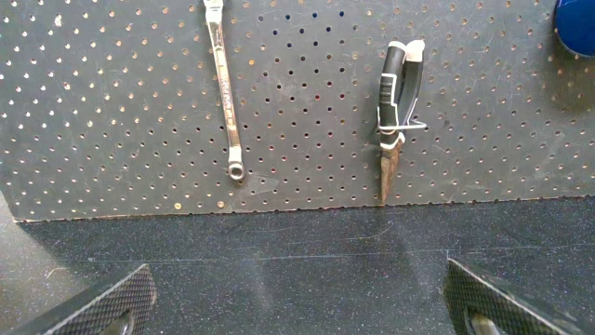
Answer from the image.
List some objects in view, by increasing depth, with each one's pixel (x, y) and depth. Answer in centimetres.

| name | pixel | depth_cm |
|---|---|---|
| silver metal wrench | [217, 41] | 28.7 |
| black pruning shears | [403, 70] | 29.1 |
| black pegboard | [109, 108] | 31.9 |

